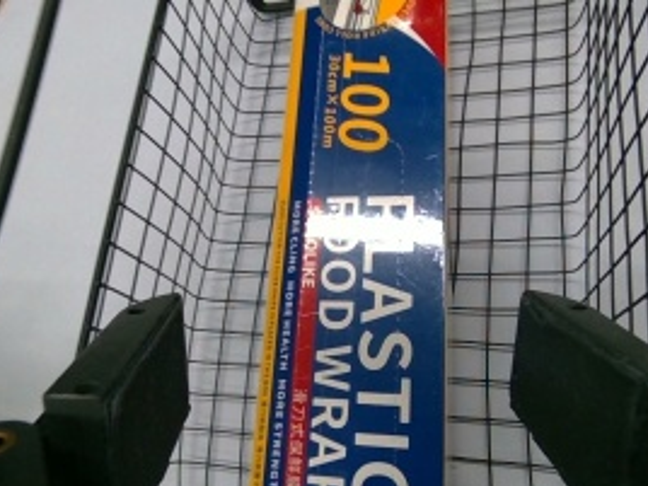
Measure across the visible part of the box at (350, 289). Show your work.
Actual span ~ 4.9 cm
Endpoints: (268, 289), (442, 290)
Span in pixels = sqrt((442 - 268)**2 + (290 - 289)**2) = 174 px
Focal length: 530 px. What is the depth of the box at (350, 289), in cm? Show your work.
Depth = focal length * actual span / span in pixels = 530 * 4.9 / 174 = 14.9 cm
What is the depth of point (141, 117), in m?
0.169
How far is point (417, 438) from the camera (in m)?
0.130
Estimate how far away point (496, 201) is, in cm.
20.1
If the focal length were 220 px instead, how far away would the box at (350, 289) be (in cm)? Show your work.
Depth = focal length * actual span / span in pixels = 220 * 4.9 / 174 = 6.2 cm
